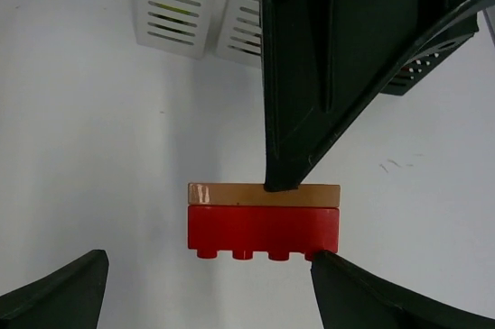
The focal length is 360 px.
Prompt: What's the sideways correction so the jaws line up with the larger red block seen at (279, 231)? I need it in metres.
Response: It's 0.030 metres to the right.

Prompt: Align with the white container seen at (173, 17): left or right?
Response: The white container seen at (173, 17)? left.

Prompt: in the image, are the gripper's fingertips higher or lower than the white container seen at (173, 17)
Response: The gripper's fingertips are lower in the image.

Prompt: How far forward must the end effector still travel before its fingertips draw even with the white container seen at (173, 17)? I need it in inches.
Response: That'd be 11.9 inches.

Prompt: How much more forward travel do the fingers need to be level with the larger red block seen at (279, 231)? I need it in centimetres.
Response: 0.9 centimetres in the pointing direction.

